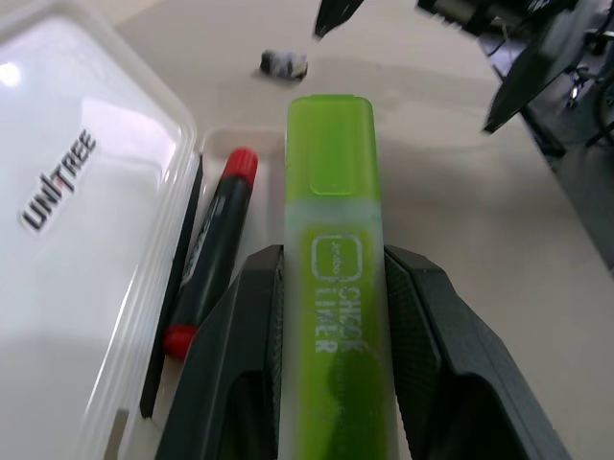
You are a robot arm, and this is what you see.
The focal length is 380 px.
Q1. Which is more close to camera, point (251, 231) or point (13, 376)?
A1. Point (13, 376)

Q2. camera to point (174, 299) distance pls
(Unit: cm)
A2. Roughly 14.5 cm

Q3. Is point (137, 58) located more distant from the camera compared to point (536, 79)?
A3. Yep

Q4. I want to know how far point (513, 153) is from the camera. (Unit: cm)
A4. Roughly 27.9 cm

Q5. If I drew a straight line from point (251, 231) to point (13, 376), how long would it be, in cm?
A5. Roughly 10.4 cm

Q6. Give me the depth of point (106, 295). (Unit: cm)
A6. Roughly 12.7 cm

